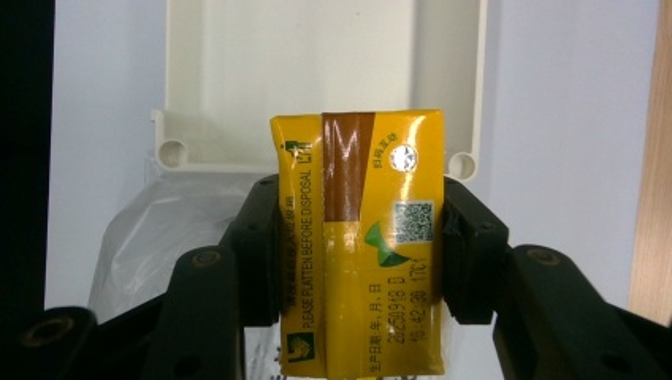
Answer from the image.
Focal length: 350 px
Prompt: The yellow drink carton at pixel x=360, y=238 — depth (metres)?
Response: 0.077 m

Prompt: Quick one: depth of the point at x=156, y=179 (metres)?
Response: 0.216 m

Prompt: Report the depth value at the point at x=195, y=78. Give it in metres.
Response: 0.269 m

